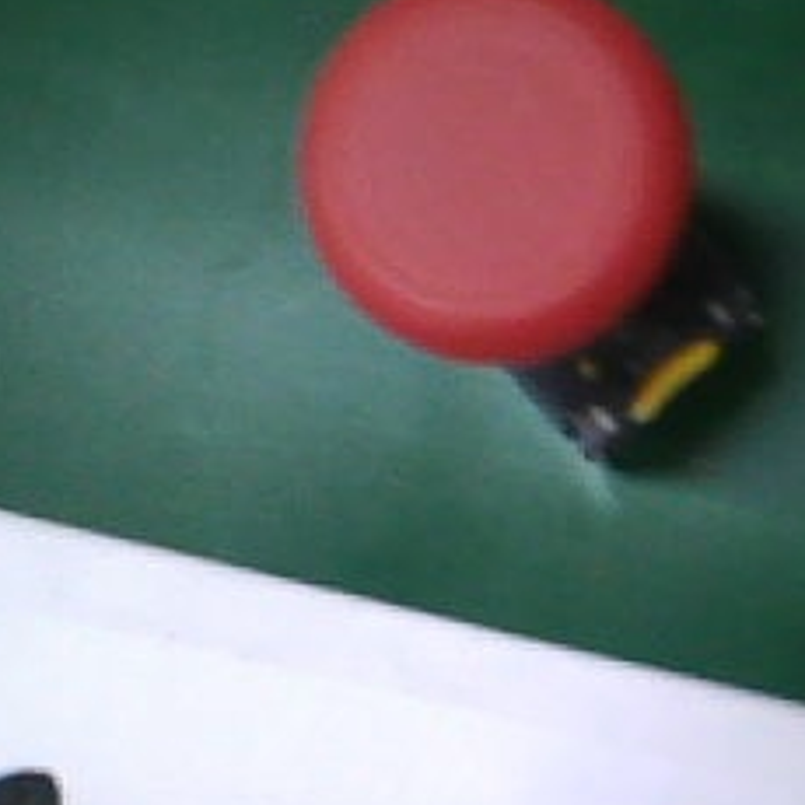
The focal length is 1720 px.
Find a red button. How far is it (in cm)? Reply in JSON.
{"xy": [498, 159], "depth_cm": 16.5}
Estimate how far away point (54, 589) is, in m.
0.316
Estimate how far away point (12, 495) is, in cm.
24.4
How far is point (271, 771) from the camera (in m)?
0.306
